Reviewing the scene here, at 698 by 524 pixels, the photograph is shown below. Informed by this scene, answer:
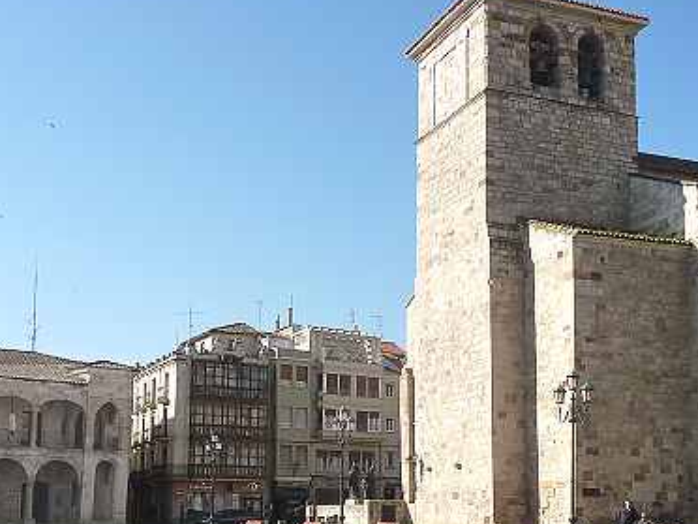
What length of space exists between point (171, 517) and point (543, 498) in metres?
38.5

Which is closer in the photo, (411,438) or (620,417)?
(620,417)

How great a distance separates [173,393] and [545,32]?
36733 mm

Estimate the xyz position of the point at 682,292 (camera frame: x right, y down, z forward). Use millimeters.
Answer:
(10291, 925, 41518)

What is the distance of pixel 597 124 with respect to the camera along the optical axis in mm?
45779

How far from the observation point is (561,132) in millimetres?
45005

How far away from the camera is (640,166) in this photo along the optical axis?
47045 millimetres

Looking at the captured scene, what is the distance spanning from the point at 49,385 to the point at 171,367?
10.7m

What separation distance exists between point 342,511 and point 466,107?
14633 millimetres

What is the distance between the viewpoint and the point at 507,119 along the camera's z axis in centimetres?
4405

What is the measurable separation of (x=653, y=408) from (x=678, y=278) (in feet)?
13.8

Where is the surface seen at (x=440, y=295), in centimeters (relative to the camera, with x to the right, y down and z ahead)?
(312, 116, 4651)

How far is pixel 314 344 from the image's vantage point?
8006cm

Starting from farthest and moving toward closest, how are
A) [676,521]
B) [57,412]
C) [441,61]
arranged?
[57,412], [441,61], [676,521]

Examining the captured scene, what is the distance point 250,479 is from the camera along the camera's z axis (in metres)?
76.0

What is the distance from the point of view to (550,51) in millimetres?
45768

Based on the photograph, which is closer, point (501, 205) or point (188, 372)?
point (501, 205)

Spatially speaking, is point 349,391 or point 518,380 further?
point 349,391

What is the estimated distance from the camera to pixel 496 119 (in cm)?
4385

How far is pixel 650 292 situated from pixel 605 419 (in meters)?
4.30

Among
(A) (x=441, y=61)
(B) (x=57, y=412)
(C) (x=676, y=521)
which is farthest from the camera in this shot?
(B) (x=57, y=412)

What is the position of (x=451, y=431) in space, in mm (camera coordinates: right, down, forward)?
(3392, 5597, 44888)

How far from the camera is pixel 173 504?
74.6m
